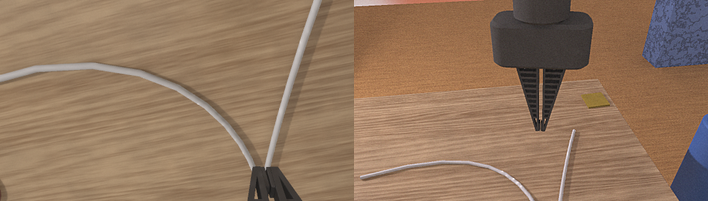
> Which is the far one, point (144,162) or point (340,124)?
point (144,162)
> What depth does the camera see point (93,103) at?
~10.9 in
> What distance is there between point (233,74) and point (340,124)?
~4.9 in
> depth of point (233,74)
~9.6 in
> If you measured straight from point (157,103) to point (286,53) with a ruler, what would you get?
~5.1 in
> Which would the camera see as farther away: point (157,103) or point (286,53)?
point (157,103)
